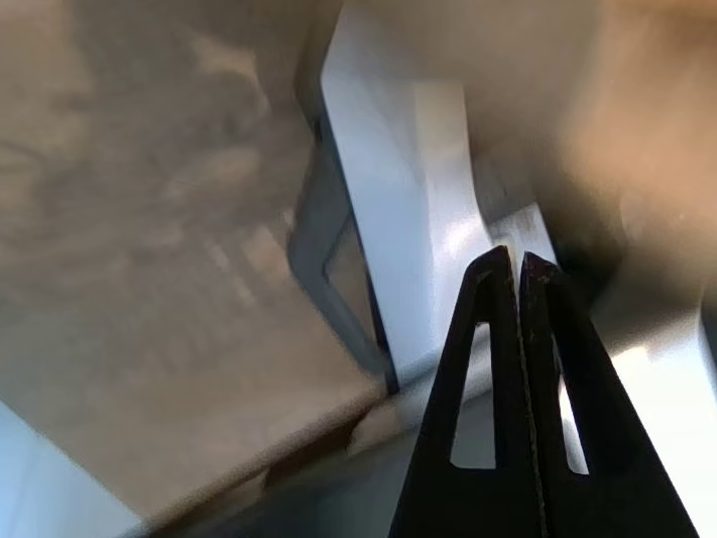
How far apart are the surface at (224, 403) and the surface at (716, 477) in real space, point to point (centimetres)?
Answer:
69.2
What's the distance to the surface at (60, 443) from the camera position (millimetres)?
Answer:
845
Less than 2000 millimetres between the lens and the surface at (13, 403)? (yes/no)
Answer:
Yes
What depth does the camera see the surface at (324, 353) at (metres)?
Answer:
0.819
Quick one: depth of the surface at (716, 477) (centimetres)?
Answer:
22.4
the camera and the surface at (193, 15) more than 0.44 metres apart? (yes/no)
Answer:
Yes
